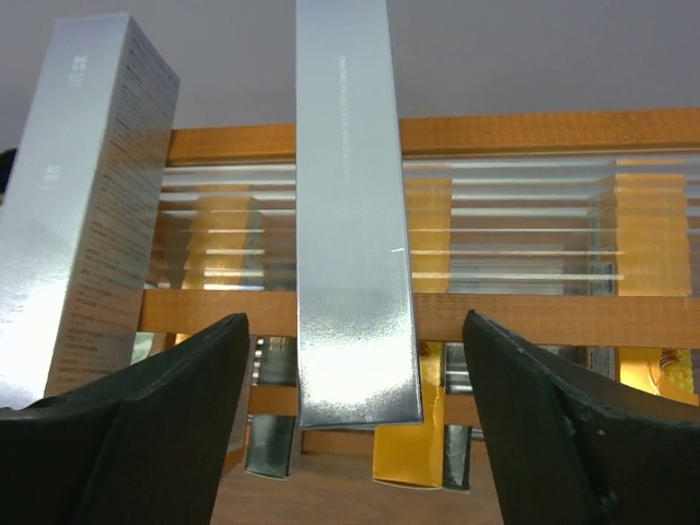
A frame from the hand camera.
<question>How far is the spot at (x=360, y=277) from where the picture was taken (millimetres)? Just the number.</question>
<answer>136</answer>
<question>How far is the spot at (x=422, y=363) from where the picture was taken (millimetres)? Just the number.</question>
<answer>253</answer>
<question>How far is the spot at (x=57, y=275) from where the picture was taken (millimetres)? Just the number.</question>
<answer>153</answer>
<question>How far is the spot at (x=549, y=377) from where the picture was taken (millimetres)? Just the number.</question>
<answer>86</answer>
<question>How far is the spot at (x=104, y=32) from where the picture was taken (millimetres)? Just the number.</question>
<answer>182</answer>
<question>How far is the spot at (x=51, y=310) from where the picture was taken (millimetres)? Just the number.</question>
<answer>149</answer>
